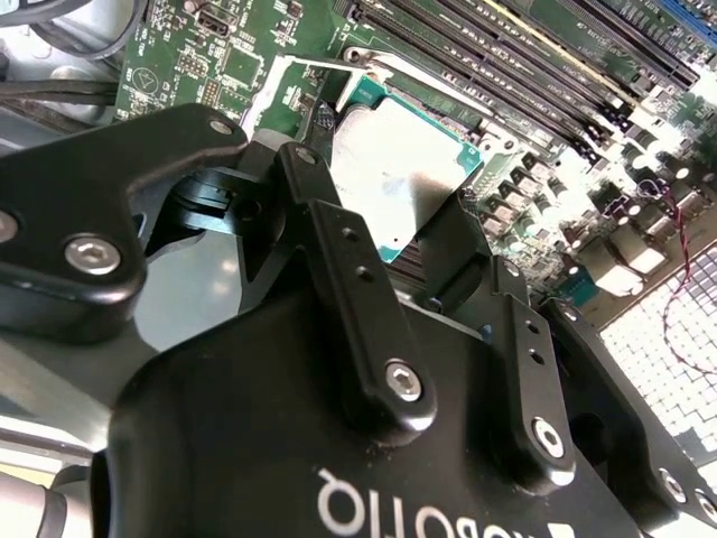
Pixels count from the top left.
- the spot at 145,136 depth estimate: 9.0 cm.
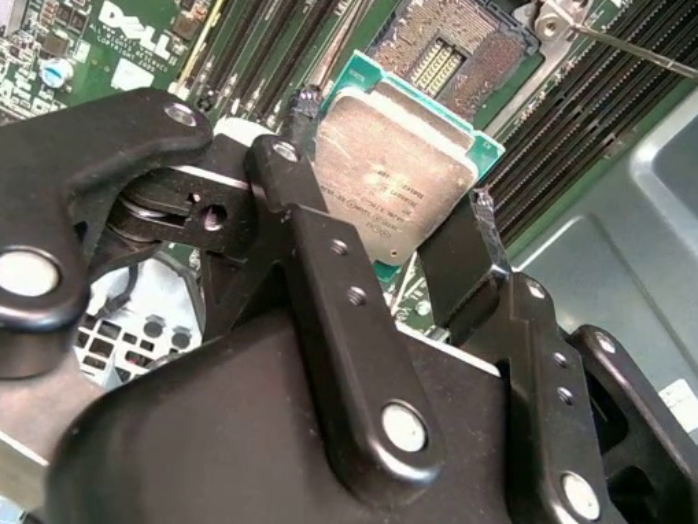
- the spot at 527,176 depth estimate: 23.5 cm.
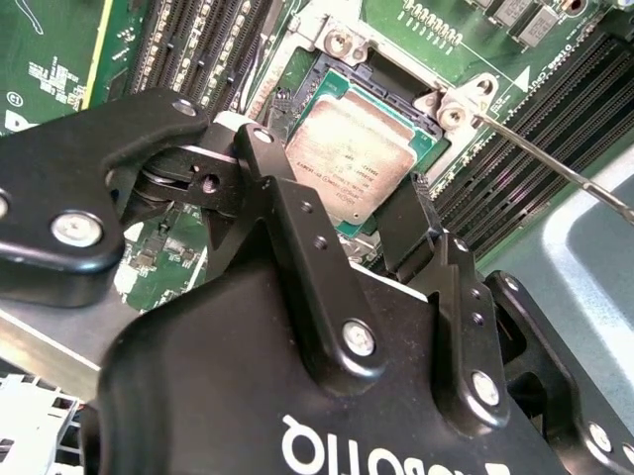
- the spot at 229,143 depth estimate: 11.3 cm.
